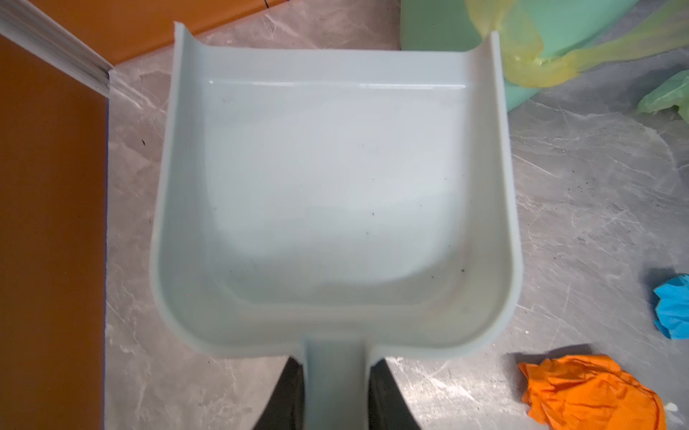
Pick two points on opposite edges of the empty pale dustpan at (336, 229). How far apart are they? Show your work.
Actual size ≈ 12.1 cm
Edge pixels: (153, 223), (519, 235)
Size in the image = √((519 − 153)² + (235 − 223)²) = 366 px
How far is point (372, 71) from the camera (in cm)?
10.4
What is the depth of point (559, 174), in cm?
28.0
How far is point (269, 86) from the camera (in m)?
0.10
